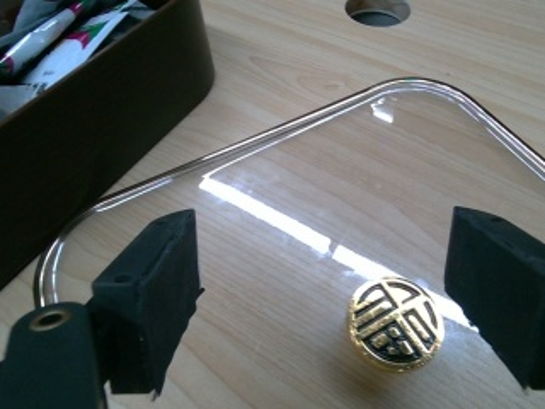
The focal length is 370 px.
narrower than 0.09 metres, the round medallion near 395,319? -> Yes.
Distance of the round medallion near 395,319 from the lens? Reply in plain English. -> From the viewpoint of this photo, the round medallion near 395,319 is 15.2 centimetres away.
